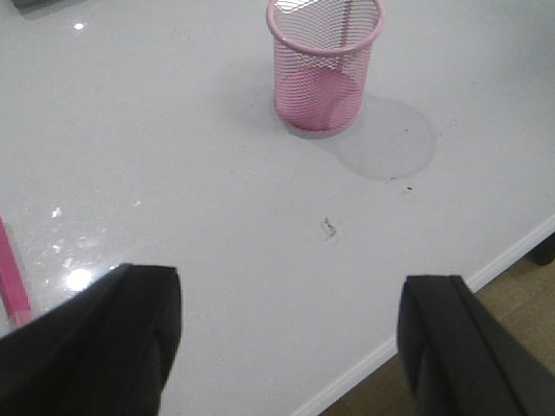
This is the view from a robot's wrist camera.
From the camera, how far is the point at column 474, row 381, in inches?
3.1
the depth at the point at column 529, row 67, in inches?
19.0
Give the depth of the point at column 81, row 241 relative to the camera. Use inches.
15.8
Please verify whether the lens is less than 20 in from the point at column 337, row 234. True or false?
True
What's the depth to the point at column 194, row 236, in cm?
39.9
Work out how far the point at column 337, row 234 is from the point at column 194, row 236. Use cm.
11.1
